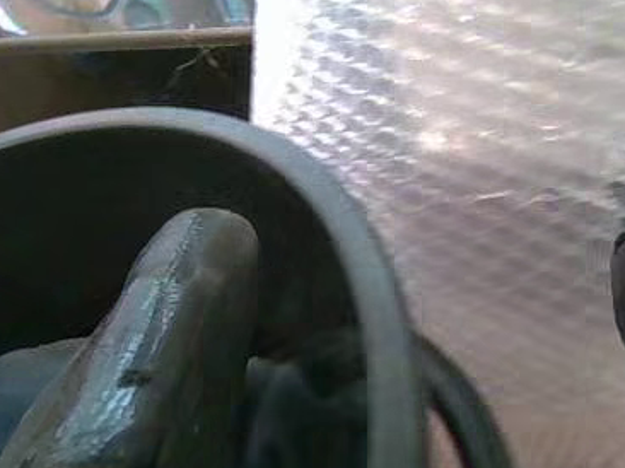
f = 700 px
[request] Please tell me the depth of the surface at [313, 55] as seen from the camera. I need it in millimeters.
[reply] approx. 205mm
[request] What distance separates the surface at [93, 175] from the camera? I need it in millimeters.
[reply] approx. 272mm
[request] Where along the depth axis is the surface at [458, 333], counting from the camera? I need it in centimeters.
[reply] approx. 22.4cm
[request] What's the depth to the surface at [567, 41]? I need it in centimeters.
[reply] approx. 14.2cm
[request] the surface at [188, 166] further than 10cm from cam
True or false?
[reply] true
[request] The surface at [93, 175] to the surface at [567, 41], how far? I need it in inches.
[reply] approx. 7.5in
